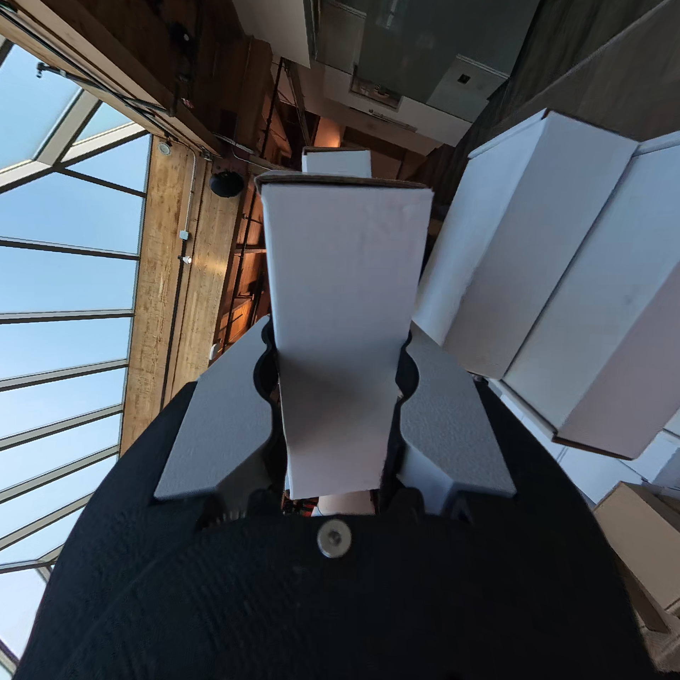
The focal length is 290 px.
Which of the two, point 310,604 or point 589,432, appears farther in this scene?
point 589,432

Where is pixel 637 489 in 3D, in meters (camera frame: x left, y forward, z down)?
(-0.545, 0.523, 0.274)

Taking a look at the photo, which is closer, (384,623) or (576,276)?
(384,623)

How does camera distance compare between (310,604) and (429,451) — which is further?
(429,451)

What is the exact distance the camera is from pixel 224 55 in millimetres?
3300

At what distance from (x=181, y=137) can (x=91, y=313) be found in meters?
2.554

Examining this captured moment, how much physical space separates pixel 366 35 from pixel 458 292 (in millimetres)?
4110

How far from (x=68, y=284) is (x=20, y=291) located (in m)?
0.435

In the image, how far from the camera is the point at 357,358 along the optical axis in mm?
114

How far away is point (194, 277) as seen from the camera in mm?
4050

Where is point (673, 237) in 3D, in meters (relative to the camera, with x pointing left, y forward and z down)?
(-0.147, 0.126, -0.045)

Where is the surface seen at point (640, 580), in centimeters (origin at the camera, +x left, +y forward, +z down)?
(-49.1, 46.6, 39.3)

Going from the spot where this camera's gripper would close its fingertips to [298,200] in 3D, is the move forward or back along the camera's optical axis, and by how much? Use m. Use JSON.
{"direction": "back", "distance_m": 0.068}

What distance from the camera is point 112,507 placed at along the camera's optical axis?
2.30 inches

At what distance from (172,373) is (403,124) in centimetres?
565.7

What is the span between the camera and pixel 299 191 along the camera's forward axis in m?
0.084

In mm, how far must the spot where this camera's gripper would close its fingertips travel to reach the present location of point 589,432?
150

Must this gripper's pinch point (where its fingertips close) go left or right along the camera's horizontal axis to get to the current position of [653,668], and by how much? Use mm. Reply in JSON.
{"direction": "right", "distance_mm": 46}

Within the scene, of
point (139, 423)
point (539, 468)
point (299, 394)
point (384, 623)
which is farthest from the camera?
point (139, 423)

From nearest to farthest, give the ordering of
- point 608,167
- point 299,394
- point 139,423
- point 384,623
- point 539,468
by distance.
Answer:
1. point 384,623
2. point 539,468
3. point 299,394
4. point 608,167
5. point 139,423

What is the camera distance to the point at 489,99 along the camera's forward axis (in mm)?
3973

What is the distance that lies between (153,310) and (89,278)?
2.613ft

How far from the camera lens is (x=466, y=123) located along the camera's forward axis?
4.366m

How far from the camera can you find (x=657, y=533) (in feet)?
1.519

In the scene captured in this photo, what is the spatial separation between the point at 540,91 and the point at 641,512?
3922 mm

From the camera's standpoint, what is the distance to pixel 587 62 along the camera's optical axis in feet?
7.540

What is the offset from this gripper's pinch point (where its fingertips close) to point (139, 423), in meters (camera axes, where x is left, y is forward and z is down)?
(3.316, 4.572, 1.389)
